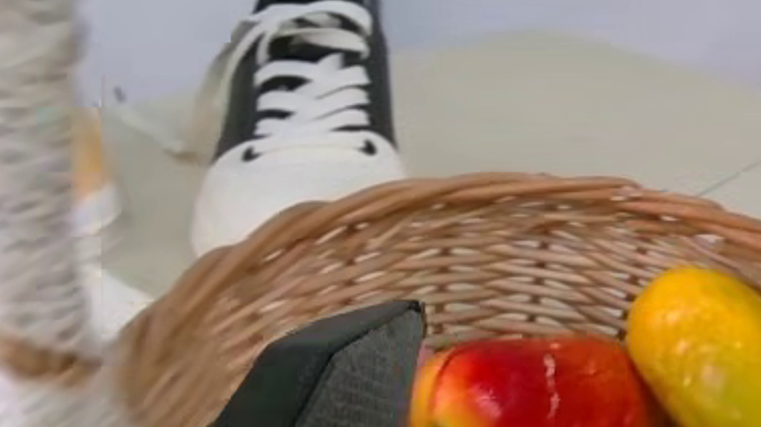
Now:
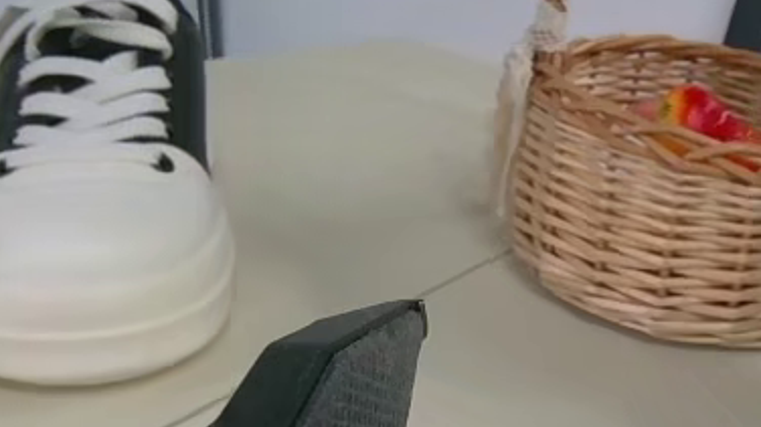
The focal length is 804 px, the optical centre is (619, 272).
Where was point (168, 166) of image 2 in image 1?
[372, 150]
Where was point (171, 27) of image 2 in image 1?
[366, 31]
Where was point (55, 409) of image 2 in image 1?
hidden
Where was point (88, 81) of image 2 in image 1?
[306, 80]
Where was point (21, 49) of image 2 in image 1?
[253, 56]
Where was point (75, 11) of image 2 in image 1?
[294, 22]
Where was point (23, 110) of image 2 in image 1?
[259, 106]
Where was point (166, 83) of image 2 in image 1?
[366, 80]
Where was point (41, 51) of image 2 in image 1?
[270, 57]
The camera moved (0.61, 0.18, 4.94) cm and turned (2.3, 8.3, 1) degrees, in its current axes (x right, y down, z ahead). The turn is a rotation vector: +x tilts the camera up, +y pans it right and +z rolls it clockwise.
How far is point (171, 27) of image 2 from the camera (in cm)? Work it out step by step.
Same point in image 1: (366, 31)
Lens distortion: too large to triangulate
Estimated depth ≈ 36.9 cm
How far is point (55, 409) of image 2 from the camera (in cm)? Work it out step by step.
Same point in image 1: hidden, so can't triangulate
Estimated depth ≈ 26.8 cm
